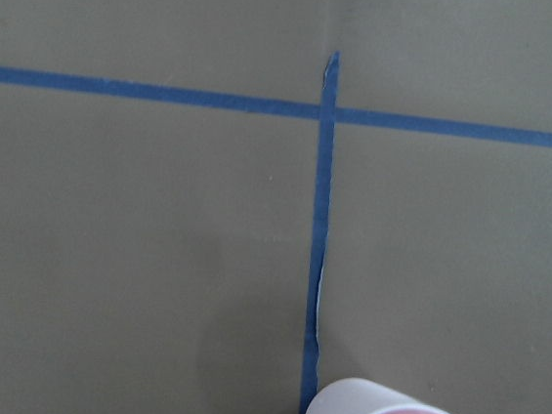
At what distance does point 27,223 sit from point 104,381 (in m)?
0.098

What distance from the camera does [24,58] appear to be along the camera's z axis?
0.871 feet

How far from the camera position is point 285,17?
0.940ft

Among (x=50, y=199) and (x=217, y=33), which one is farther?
(x=217, y=33)

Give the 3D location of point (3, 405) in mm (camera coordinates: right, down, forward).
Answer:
(-147, 108, 246)

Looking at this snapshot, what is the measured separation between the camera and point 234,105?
27.7 centimetres

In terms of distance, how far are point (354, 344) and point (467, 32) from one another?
8.49 inches

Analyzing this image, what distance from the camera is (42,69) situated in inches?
10.47

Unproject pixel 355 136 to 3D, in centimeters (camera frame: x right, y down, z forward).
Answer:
(4.9, -4.4, 28.4)

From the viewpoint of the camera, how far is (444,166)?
28.8 centimetres

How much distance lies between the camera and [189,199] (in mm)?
268

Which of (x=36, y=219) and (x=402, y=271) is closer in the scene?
(x=36, y=219)

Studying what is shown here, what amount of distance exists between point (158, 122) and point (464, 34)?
0.207 metres

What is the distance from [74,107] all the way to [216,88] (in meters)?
0.083

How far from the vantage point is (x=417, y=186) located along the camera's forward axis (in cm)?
28.5

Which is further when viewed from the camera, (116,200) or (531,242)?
(531,242)

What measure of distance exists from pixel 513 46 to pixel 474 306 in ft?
0.574

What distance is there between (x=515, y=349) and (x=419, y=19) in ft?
0.722

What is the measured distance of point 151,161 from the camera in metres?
0.268

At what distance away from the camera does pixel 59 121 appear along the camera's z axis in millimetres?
264

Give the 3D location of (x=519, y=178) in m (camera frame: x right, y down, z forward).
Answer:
(0.158, -0.019, 0.293)
